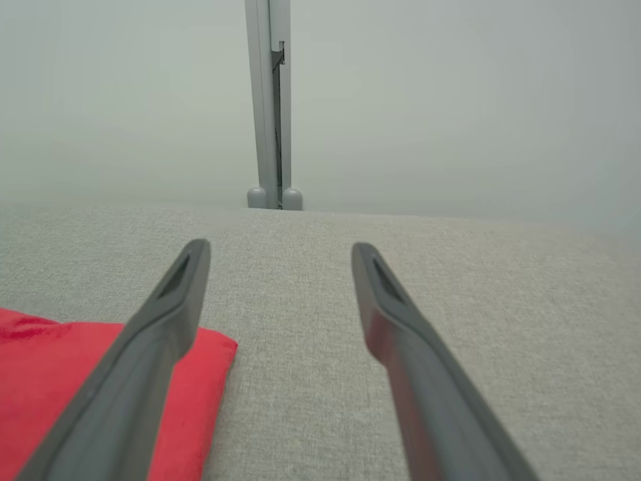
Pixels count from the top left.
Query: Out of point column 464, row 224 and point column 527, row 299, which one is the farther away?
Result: point column 464, row 224
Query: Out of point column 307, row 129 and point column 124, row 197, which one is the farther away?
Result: point column 124, row 197
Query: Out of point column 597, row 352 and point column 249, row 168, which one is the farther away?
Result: point column 249, row 168
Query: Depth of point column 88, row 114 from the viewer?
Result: 0.631 meters
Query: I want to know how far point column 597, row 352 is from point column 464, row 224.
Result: 0.177 meters
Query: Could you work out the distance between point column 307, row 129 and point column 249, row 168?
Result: 0.137 meters
